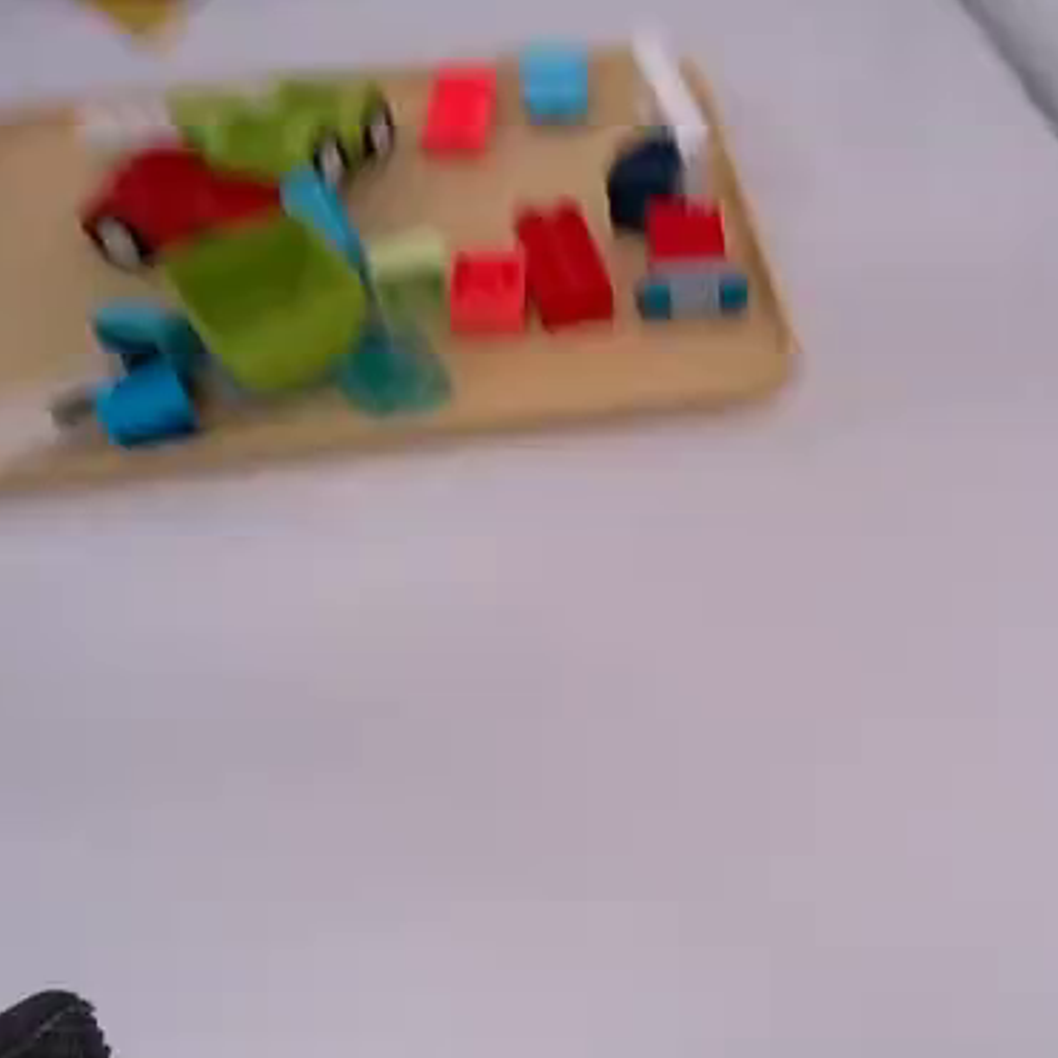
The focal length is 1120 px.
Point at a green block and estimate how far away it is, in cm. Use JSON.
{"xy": [272, 303], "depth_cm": 46.9}
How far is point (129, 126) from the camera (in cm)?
55.8
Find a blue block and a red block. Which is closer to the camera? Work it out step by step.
Blue block: pixel (554, 78), depth ≈ 57.1 cm
Red block: pixel (566, 269), depth ≈ 48.1 cm
Depths: 48.1 < 57.1
Answer: red block
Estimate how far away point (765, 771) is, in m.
0.371
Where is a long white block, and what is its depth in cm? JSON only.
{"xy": [671, 95], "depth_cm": 52.9}
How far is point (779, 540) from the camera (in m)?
0.427
